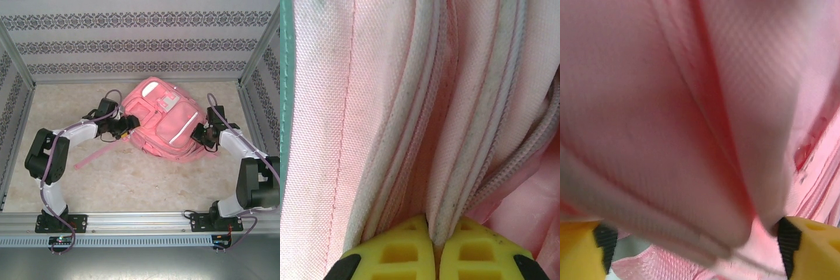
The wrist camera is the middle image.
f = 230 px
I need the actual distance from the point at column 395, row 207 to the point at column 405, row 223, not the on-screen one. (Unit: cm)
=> ~0.7 centimetres
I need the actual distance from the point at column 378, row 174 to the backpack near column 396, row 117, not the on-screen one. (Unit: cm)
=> ~1.9 centimetres
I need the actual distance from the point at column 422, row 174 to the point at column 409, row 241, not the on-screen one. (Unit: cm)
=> ~2.6 centimetres
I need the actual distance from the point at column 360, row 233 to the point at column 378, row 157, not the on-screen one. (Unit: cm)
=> ~2.6 centimetres
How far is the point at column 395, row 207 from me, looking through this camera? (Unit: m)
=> ~0.082 metres
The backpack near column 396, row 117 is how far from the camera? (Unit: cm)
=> ~7.2 centimetres
